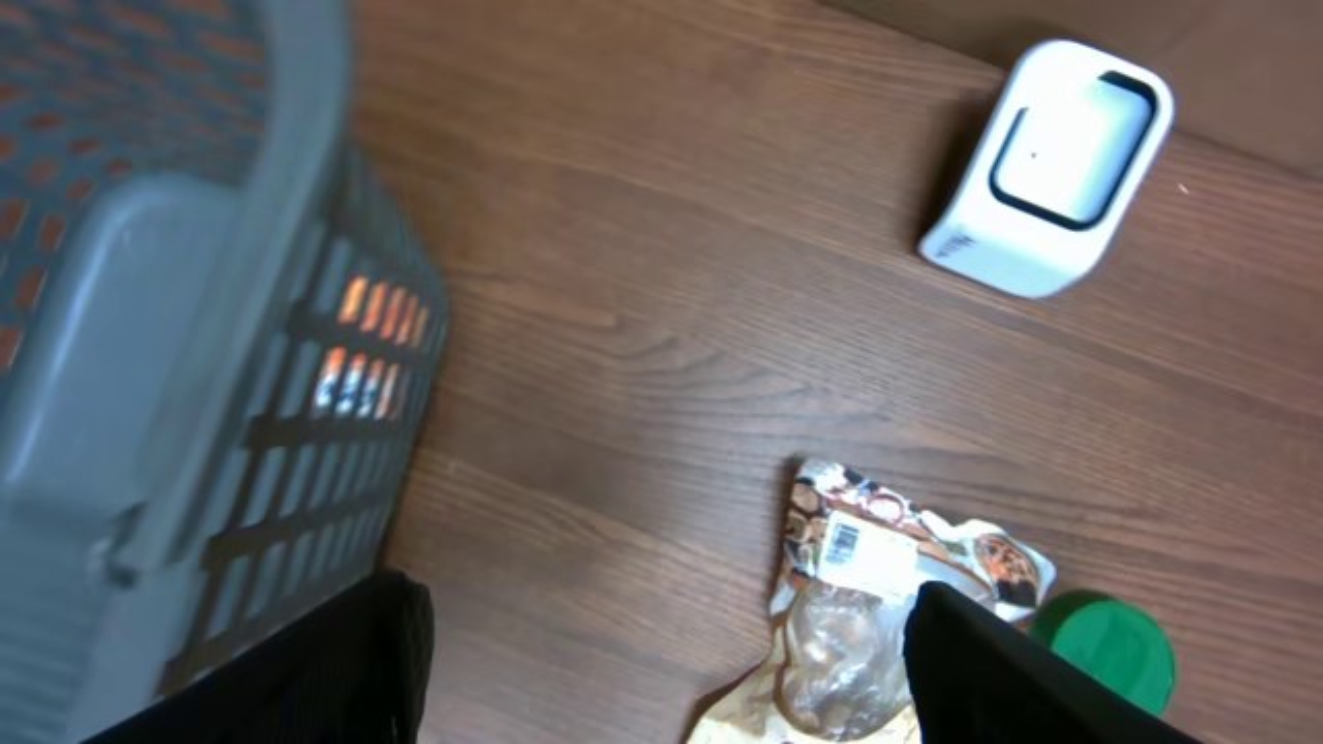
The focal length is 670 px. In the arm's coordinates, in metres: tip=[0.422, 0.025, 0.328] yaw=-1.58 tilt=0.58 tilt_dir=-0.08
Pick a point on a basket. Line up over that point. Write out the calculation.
Basket: pixel (228, 317)
Spot straight below the gripper: (637, 490)
Gap right in the image ≈ -0.095 m
Gap up in the image ≈ 0.052 m
Image right, in the arm's axes = (cos(yaw), sin(yaw)) = (cos(-1.58), sin(-1.58)) = (-0.009, -1.000)
Image up, in the arm's axes = (-sin(yaw), cos(yaw)) = (1.000, -0.009)
Move = gap right · image right + gap up · image up = -0.095 · (-0.009, -1.000) + 0.052 · (1.000, -0.009) = (0.053, 0.095) m
Target = tip + move = (0.422, 0.025) + (0.053, 0.095) = (0.475, 0.120) m
Length of the move = √(0.053² + 0.095²) = 0.109 m
Lined up to begin with (within 0.02 m)? 0.109 ≥ 0.02, so no
